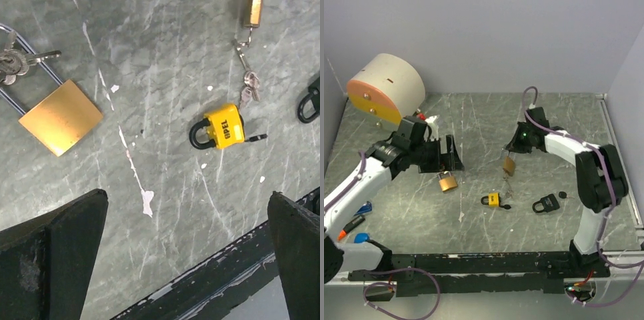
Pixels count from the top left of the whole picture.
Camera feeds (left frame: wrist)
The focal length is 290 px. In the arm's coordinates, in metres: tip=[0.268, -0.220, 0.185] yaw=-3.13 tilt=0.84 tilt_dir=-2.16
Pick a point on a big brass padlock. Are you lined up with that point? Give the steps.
Big brass padlock: at (59, 118)
Where the gripper would land if lowered vertically: (102, 145)
Gap right in the image ≈ -0.040 m
Gap up in the image ≈ 0.030 m
Image right, in the arm's axes = (cos(yaw), sin(yaw)) = (cos(-3.13), sin(-3.13)) = (-1.000, -0.012)
Image up, in the arm's axes = (-sin(yaw), cos(yaw)) = (0.012, -1.000)
Move = gap right × image right + gap up × image up = -0.040 × (-1.000, -0.012) + 0.030 × (0.012, -1.000) = (0.040, -0.030) m
Goal = tip + move = (0.268, -0.220) + (0.040, -0.030) = (0.308, -0.250) m
Distance to move = √(0.040² + (-0.030)²) = 0.050 m
Lined up (within 0.02 m)? 0.050 ≥ 0.02, so no
